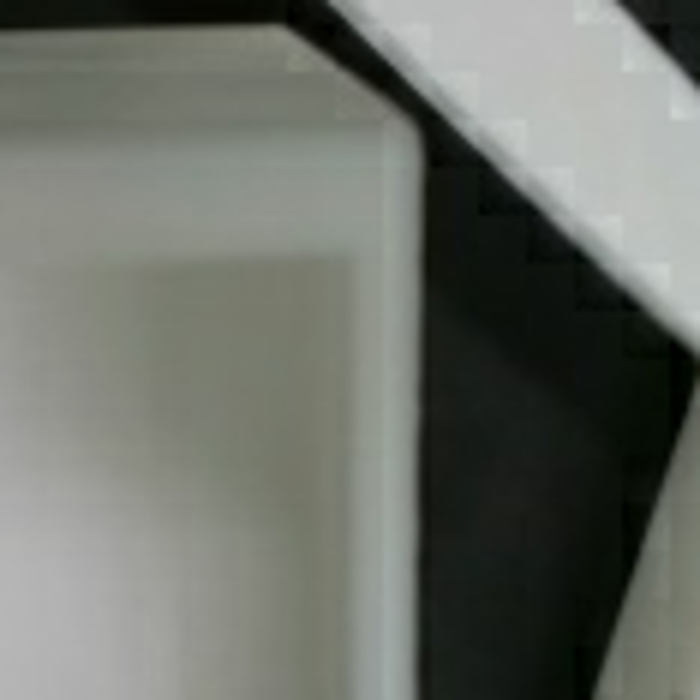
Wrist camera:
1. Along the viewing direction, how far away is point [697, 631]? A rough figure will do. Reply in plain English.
The z-distance from the camera to point [697, 631] is 19 cm.
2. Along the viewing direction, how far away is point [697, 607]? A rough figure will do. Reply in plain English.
The z-distance from the camera to point [697, 607] is 19 cm.
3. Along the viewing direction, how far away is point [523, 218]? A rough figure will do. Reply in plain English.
The z-distance from the camera to point [523, 218] is 20 cm.
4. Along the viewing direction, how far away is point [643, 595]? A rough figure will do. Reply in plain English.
The z-distance from the camera to point [643, 595] is 20 cm.
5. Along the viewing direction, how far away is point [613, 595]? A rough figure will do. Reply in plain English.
The z-distance from the camera to point [613, 595] is 21 cm.
